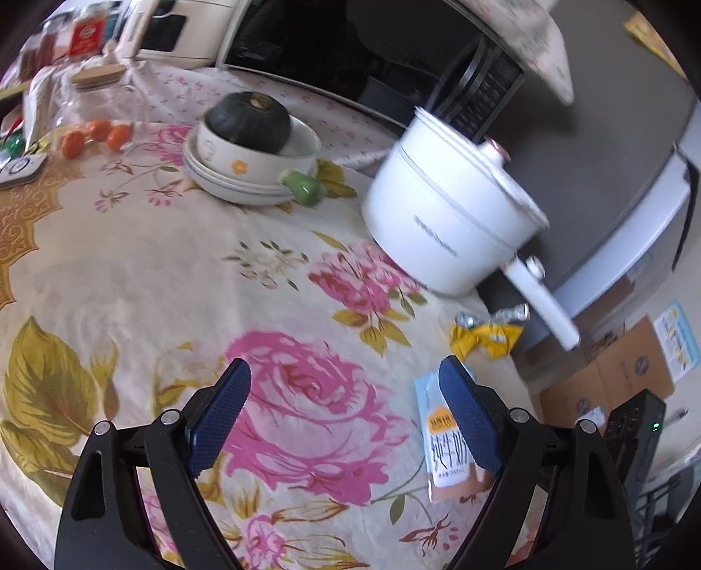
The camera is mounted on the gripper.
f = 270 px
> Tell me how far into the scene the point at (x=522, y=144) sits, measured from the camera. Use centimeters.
46.7cm.
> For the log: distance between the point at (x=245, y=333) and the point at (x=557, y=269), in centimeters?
52.5cm.
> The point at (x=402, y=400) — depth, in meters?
0.227m.
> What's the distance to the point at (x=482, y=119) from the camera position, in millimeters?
368mm.
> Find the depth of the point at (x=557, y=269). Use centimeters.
39.4cm.
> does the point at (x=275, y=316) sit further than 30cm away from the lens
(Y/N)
N.
